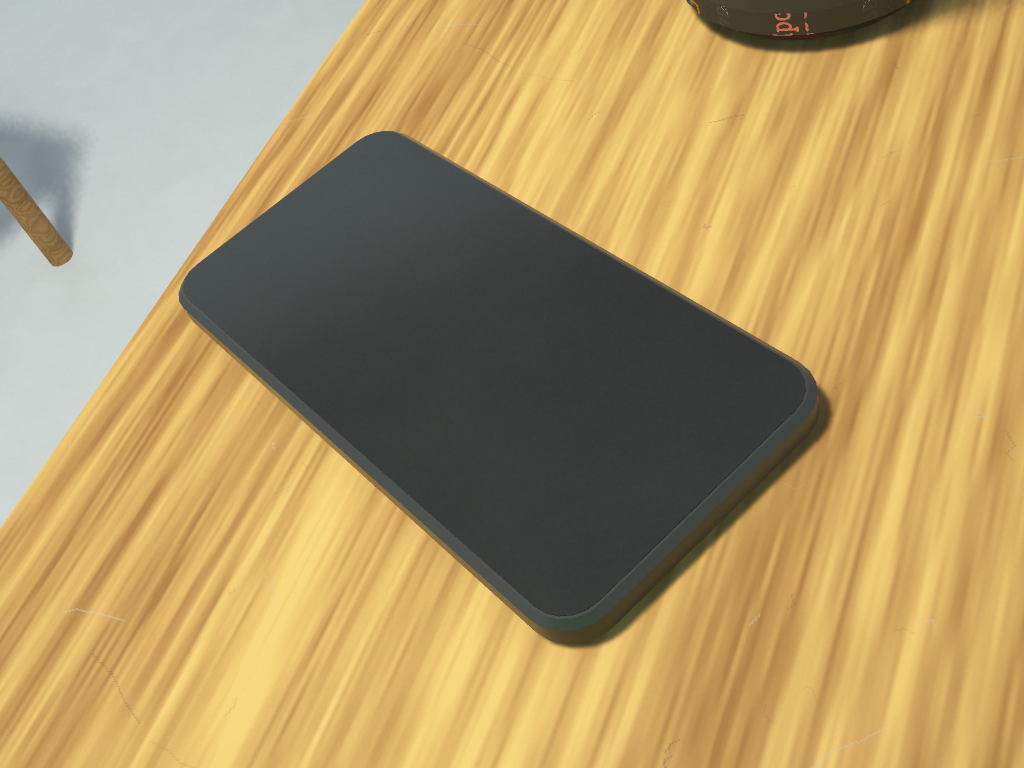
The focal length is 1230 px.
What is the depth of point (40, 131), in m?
1.592
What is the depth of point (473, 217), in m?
0.284
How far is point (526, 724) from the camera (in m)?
0.210
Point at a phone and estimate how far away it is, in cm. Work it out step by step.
Pixel: (502, 378)
Endpoints: (377, 487), (596, 245)
Span in the image = √((596 − 377)² + (487 − 245)²) = 326 px
Physical span ≈ 7.1 cm
Depth = focal length × physical span / span in the image = 1230 × 7.1 / 326 = 26.8 cm
